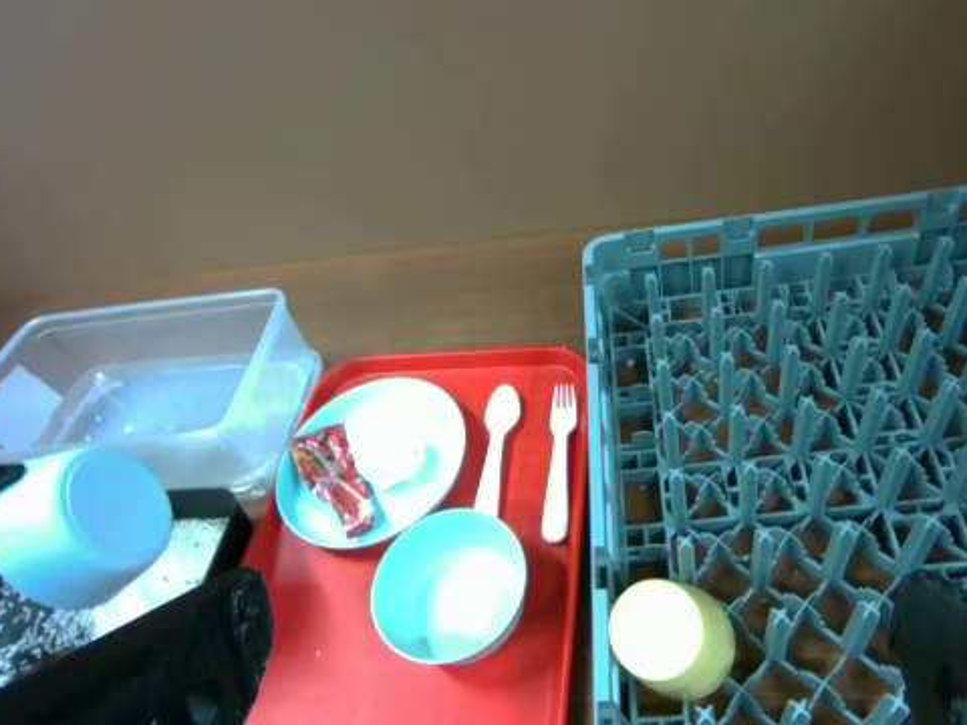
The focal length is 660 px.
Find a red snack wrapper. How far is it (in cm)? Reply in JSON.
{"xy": [321, 450], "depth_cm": 62.6}
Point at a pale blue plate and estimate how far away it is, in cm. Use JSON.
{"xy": [401, 399], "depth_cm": 66.1}
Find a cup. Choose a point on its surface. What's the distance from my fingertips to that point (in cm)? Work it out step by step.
Where the fingertips would meet: pixel (580, 600), depth ≈ 9.5 cm
Cup: pixel (75, 524), depth ≈ 41.3 cm
Forward = object depth − fingertip depth = 41.3 − 9.5 = 31.8 cm
Right of the fingertips ≈ -32.3 cm
Down from the fingertips ≈ 7.0 cm
Total distance = √(forward² + right² + down²) = √(31.8² + (-32.3)² + 7.0²) = 45.9 cm
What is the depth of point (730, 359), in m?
0.553
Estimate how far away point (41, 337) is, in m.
0.707
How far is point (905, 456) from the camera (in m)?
0.473
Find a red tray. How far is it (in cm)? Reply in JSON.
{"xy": [339, 681], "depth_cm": 49.6}
